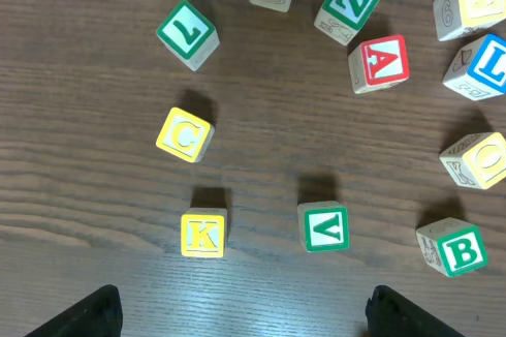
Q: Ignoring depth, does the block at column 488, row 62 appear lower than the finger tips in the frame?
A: no
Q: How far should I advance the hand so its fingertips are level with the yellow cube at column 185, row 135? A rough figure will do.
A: approximately 0.15 m
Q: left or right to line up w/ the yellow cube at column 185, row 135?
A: left
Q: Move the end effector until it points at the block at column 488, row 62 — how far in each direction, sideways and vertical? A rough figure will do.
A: right by 0.16 m / up by 0.05 m
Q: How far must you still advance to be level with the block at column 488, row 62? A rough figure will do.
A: approximately 0.16 m
